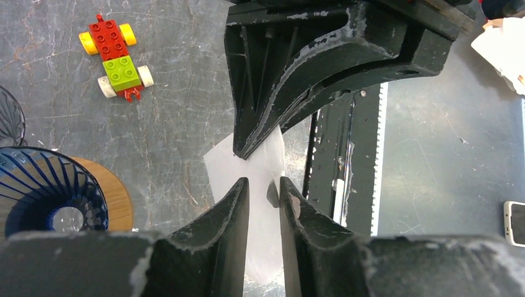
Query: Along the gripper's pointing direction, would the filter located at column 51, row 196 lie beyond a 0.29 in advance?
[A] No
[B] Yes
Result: B
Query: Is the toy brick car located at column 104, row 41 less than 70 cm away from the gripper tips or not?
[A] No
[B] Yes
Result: B
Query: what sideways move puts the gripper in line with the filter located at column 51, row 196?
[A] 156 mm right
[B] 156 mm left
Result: B
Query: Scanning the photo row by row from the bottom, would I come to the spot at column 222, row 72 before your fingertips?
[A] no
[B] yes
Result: A
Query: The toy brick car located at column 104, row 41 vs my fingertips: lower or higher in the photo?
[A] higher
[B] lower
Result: A
